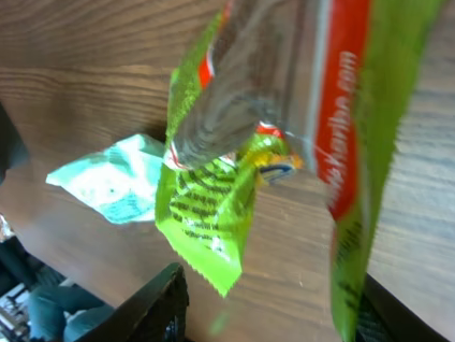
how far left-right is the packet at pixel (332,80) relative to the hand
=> Roughly 0.7 in to the right for the packet at pixel (332,80).
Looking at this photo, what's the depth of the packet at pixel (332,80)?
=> It's roughly 3.3 in from the lens.
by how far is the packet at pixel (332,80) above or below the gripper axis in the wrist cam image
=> Moving 2.1 in up aligns it.
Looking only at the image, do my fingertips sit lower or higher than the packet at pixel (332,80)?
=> The fingertips are lower in the image.
